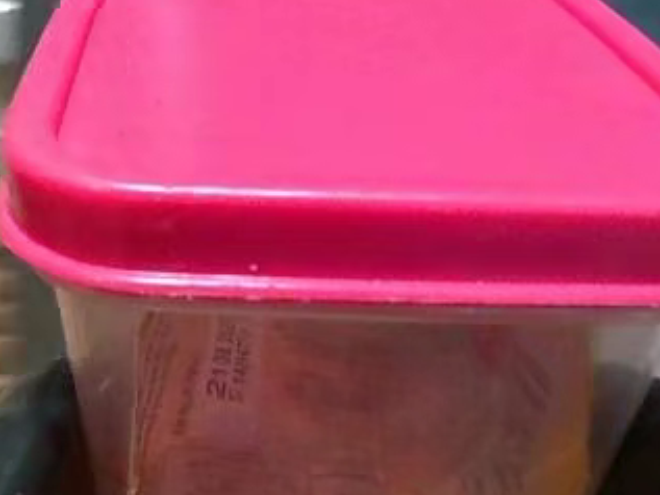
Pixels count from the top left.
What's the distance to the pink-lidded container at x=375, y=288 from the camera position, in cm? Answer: About 6.2cm.
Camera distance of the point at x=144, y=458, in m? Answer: About 0.080m.
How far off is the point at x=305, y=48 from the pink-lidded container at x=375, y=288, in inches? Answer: About 1.6in.
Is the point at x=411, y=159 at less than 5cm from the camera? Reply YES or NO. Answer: NO.
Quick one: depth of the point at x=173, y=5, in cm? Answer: About 10.1cm.
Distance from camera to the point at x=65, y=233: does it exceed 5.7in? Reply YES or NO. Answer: NO.
